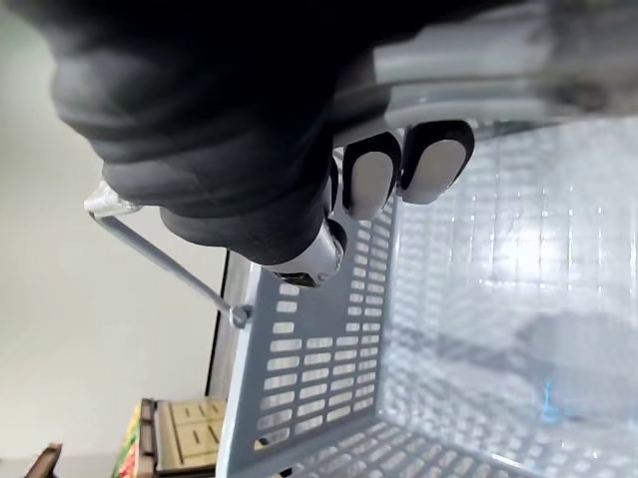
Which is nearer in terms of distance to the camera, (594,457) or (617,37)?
(617,37)

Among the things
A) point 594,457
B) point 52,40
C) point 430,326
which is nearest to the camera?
point 52,40

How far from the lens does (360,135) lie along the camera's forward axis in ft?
0.252

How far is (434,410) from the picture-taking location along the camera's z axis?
286mm

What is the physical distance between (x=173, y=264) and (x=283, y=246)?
0.337ft

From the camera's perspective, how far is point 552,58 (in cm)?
5.7

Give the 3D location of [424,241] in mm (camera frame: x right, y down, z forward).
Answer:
(111, 3, 321)

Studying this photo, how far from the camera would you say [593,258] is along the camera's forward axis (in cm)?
23.3

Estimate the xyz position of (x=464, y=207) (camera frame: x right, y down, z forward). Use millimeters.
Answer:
(143, -31, 302)

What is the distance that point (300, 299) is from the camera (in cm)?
25.3

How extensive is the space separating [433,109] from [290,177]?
0.038 metres

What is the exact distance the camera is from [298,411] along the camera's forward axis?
249 mm

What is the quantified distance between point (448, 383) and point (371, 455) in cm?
9.5

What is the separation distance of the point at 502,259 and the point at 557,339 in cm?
7.4

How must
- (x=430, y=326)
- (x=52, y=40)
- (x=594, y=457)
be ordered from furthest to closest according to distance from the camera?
(x=430, y=326) → (x=594, y=457) → (x=52, y=40)

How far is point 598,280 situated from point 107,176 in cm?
30.7

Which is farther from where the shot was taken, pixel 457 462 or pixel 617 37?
pixel 457 462

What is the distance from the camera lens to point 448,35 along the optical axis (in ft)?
0.178

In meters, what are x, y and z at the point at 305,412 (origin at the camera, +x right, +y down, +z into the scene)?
(-0.012, 0.151, 0.255)

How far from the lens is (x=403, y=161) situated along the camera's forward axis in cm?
10.5

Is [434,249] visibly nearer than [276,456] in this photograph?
No

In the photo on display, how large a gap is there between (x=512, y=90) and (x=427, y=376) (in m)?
0.291

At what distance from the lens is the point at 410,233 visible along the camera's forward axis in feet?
1.089
